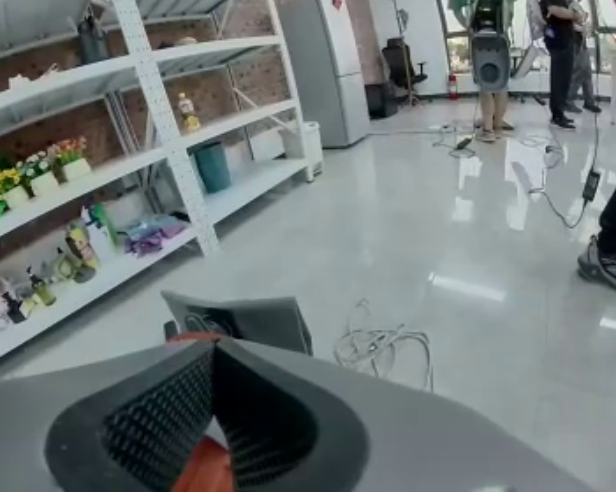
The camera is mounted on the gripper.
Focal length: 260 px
**Estimate the camera's range to the spot at pixel (x=347, y=44).
[A] 3.24 m [B] 2.08 m [C] 1.34 m [D] 5.03 m**
B

**Work out how far the spot at pixel (x=115, y=329) is from the camera's viewpoint.
[A] 0.43 m [B] 1.67 m [C] 0.84 m**
C

**depth from camera for the spot at pixel (x=444, y=180)
[A] 0.98 m [B] 2.52 m [C] 1.57 m**
C

**Depth of the spot at pixel (x=416, y=167) minus depth of the spot at pixel (x=41, y=239)?
[A] 0.85 m [B] 1.72 m**
A

**At what distance from the camera does the spot at pixel (x=330, y=109) appear?
[A] 2.26 m [B] 1.29 m**
A

